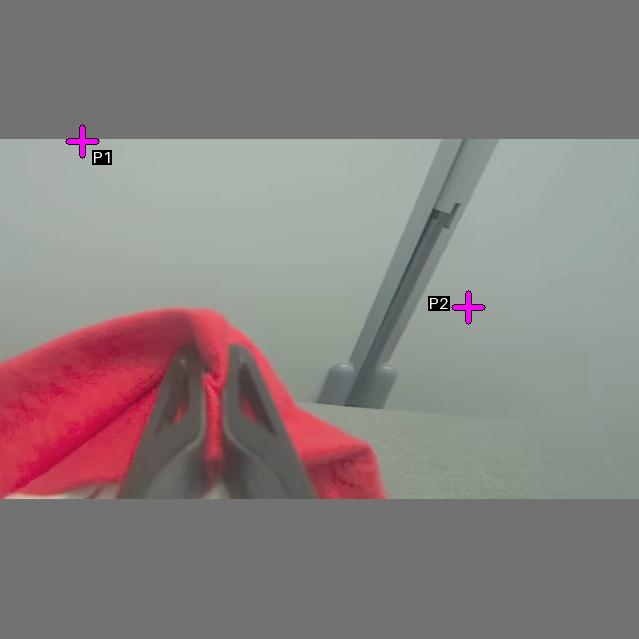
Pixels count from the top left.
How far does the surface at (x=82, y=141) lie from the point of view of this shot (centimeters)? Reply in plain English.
The distance between the lens and the surface at (x=82, y=141) is 48.5 cm.
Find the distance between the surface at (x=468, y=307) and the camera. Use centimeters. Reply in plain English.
From the viewpoint of this photo, the surface at (x=468, y=307) is 78.4 cm away.
